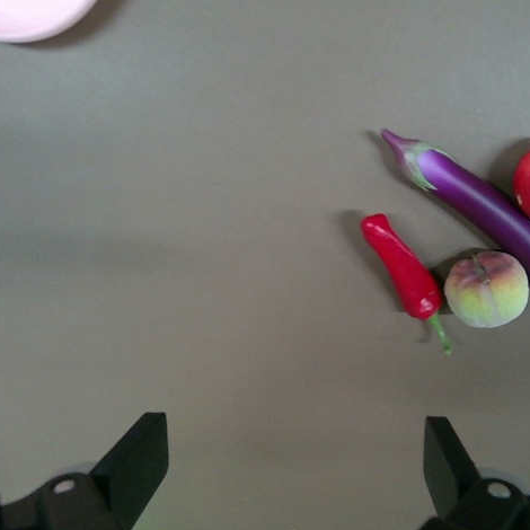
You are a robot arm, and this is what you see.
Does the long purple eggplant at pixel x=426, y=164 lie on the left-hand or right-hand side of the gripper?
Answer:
right
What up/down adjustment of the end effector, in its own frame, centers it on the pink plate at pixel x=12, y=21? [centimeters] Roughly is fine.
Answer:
up by 25
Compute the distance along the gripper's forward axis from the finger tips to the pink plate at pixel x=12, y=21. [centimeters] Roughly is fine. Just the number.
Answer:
22
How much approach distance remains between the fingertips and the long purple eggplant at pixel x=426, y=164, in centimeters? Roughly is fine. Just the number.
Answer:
25
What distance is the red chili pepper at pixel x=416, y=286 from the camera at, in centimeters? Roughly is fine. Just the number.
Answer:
44
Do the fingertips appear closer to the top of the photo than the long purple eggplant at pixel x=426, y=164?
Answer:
no
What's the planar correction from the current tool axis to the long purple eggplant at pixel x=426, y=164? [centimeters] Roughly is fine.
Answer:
right by 10 and up by 14
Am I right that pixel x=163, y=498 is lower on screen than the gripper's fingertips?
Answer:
yes
